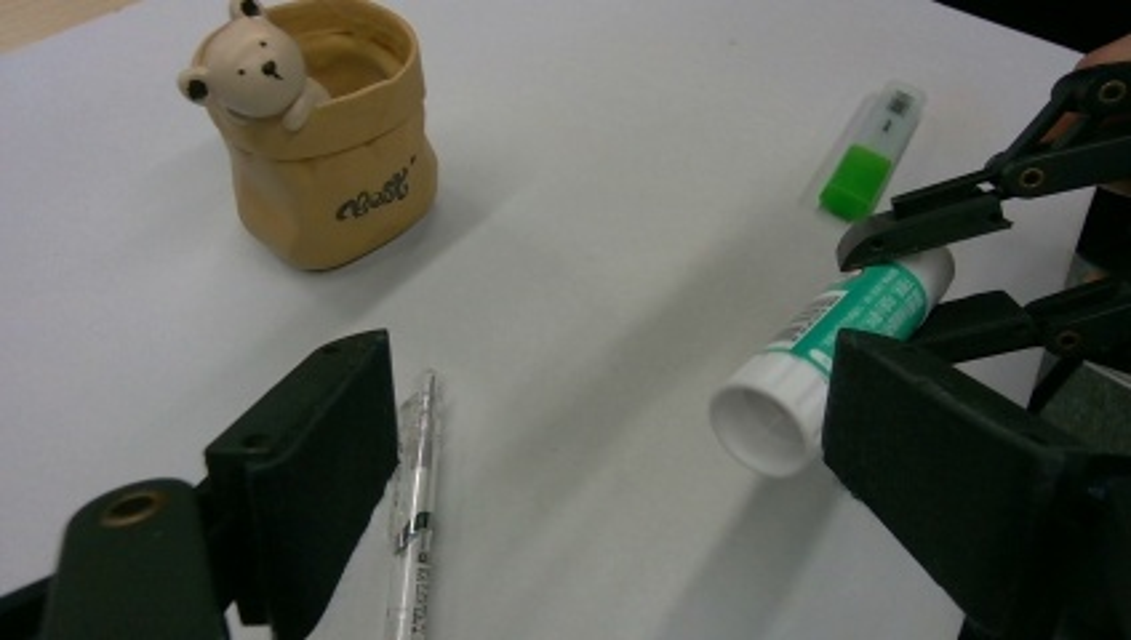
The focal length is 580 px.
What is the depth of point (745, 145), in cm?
31.9
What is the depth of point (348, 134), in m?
0.202
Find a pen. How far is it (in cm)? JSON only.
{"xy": [422, 430], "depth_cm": 20.7}
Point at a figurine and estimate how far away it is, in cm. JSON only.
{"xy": [249, 73], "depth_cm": 16.7}
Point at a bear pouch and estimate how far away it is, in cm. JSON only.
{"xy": [334, 172], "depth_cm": 20.9}
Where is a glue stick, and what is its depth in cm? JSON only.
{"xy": [766, 406], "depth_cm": 13.2}
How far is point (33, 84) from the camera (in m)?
0.294
